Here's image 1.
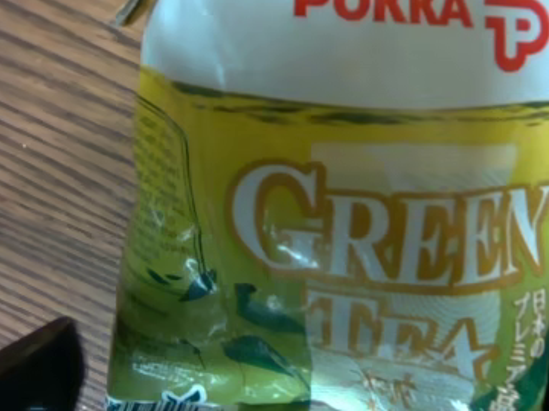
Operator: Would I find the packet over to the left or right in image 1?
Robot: Right
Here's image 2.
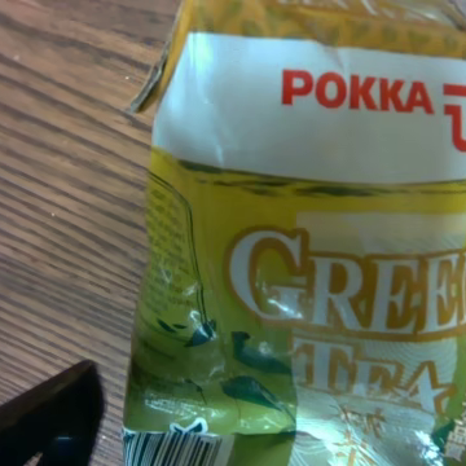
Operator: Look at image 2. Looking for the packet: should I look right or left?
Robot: Right
